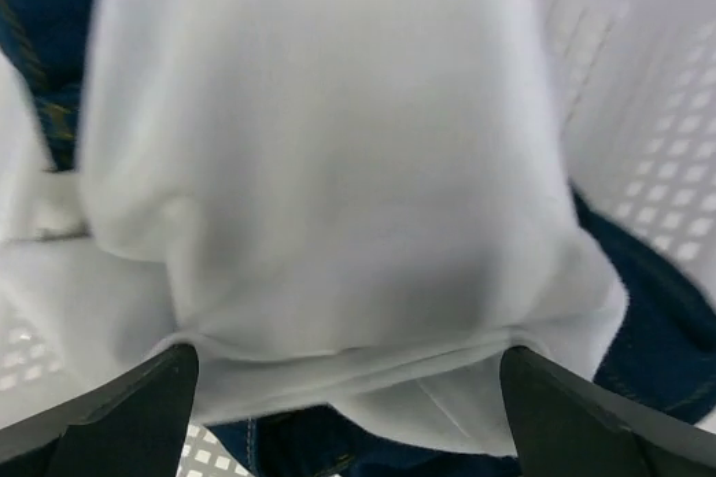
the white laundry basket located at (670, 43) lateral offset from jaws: Right: 15.3 centimeters
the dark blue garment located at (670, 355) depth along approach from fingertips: 2.2 centimeters
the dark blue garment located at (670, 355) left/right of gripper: Right
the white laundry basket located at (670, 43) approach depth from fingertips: 17.1 centimeters
